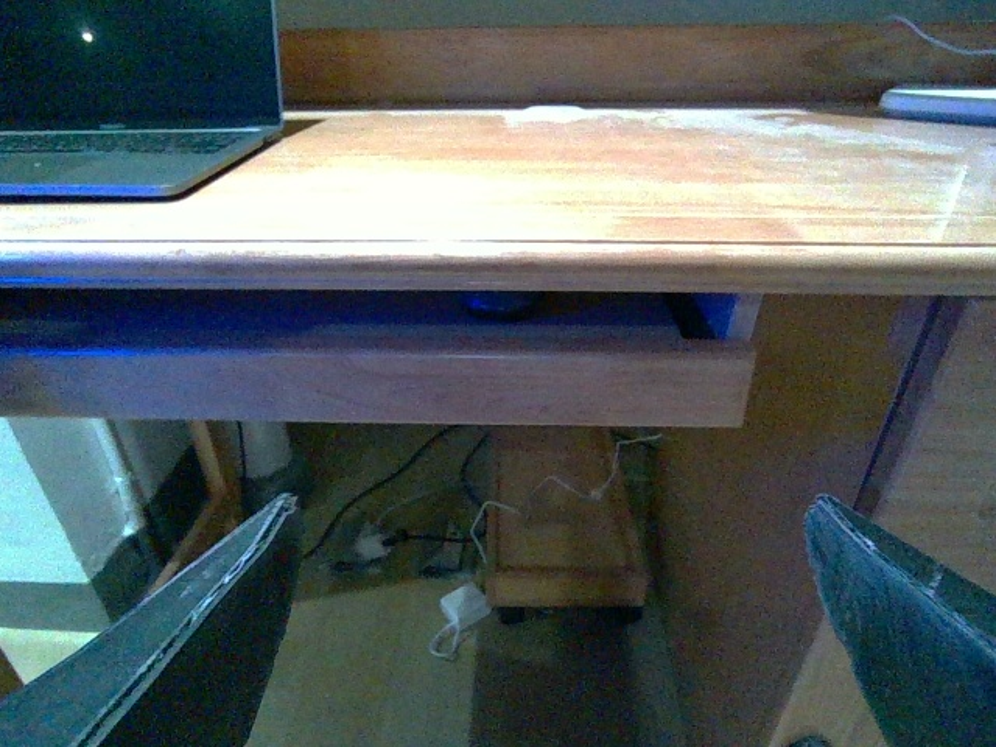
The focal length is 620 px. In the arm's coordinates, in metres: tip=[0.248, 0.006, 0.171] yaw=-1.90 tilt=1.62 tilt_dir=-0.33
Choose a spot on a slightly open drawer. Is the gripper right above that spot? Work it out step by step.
Slightly open drawer: pixel (374, 386)
Going straight down, the gripper lands at: (545, 658)
Gap right in the picture ≈ -0.082 m
Gap up in the picture ≈ 0.234 m
Picture right, in the arm's axes = (cos(yaw), sin(yaw)) = (cos(-1.90), sin(-1.90)) = (-0.323, -0.946)
Picture up, in the arm's axes = (-sin(yaw), cos(yaw)) = (0.946, -0.323)
Move = gap right · picture right + gap up · picture up = -0.082 · (-0.323, -0.946) + 0.234 · (0.946, -0.323) = (0.248, 0.002) m
New position = tip + move = (0.248, 0.006) + (0.248, 0.002) = (0.496, 0.008) m
Length of the move = √(0.248² + 0.002²) = 0.248 m
Lined up (within 0.02 m)? 0.248 ≥ 0.02, so no
